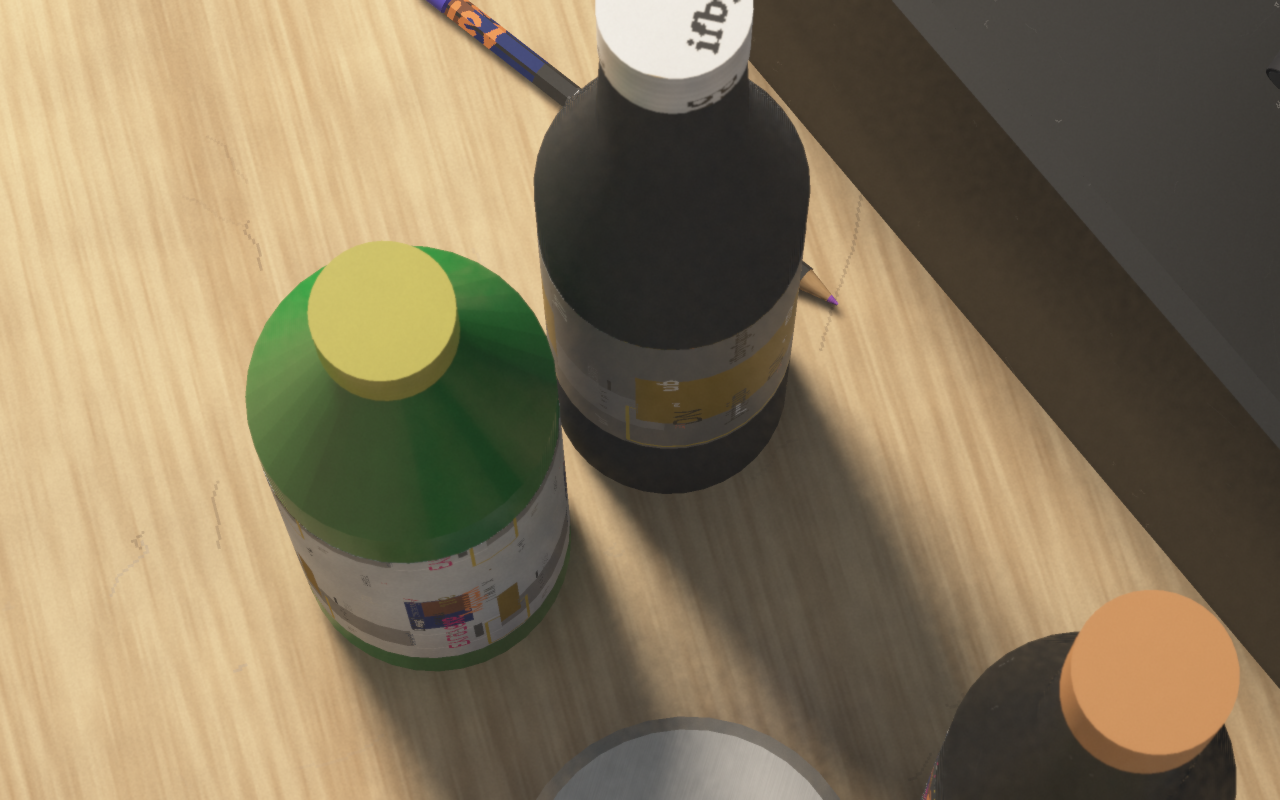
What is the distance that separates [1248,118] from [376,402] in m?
0.291

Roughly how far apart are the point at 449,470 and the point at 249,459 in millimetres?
156

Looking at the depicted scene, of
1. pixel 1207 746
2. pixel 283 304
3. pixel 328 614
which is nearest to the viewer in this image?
pixel 1207 746

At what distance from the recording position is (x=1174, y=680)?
589 mm

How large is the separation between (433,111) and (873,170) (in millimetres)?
119

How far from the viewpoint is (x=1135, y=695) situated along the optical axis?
0.588 m

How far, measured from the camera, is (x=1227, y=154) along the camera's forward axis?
864 millimetres

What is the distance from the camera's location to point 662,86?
2.063 ft

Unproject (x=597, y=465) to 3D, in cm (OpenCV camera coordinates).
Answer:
(-1.1, 1.7, 83.8)

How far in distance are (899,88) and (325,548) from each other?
17.6 centimetres

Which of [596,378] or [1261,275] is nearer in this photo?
[596,378]

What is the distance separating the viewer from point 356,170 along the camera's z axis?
0.867m

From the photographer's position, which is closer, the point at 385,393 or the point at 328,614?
the point at 385,393

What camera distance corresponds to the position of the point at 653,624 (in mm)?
830

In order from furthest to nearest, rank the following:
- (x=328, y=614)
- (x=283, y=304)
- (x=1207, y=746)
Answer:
(x=328, y=614) > (x=283, y=304) > (x=1207, y=746)

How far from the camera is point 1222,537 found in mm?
789

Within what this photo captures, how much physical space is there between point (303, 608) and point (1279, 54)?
275 millimetres

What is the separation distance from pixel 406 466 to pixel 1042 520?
20.8cm

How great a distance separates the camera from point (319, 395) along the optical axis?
691 mm

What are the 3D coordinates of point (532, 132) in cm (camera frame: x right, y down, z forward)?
(-2.8, -7.0, 87.0)

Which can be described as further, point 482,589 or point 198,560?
point 198,560

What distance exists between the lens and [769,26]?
2.762 feet

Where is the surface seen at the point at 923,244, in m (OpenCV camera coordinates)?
(0.072, -0.040, 0.846)
